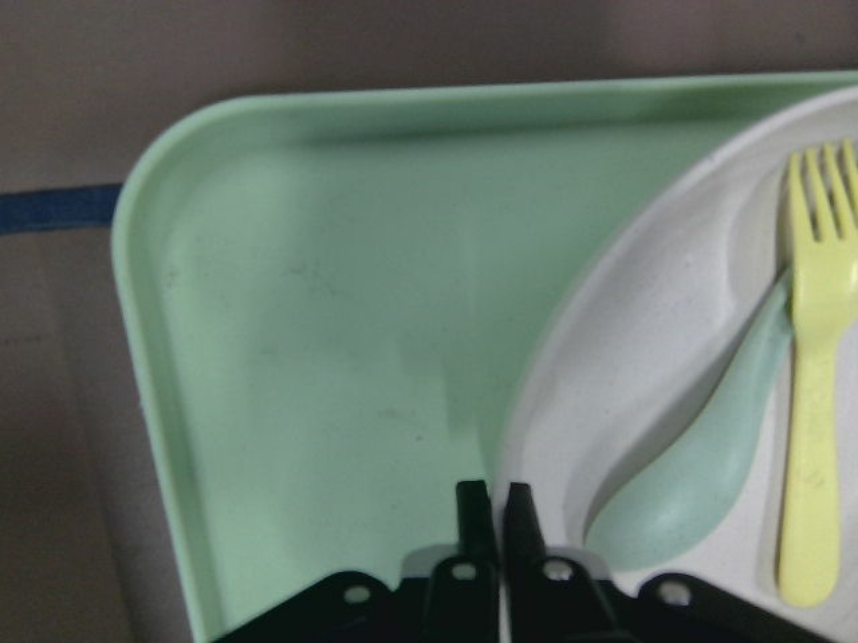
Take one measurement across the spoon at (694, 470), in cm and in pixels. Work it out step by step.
Real size ≈ 8.0 cm
Edges: (619, 569), (787, 350)
Size in pixels = √((787 - 619)² + (569 - 350)²) = 276 px
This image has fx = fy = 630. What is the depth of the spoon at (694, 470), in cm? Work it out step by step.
Distance from the camera = focal length × real size / size in pixels = 630 × 8.0 / 276 = 18.3 cm
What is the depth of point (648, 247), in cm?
16.0
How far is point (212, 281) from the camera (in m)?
0.169
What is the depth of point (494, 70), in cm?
18.0
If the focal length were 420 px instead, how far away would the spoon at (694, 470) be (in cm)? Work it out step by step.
Distance from the camera = focal length × real size / size in pixels = 420 × 8.0 / 276 = 12.2 cm
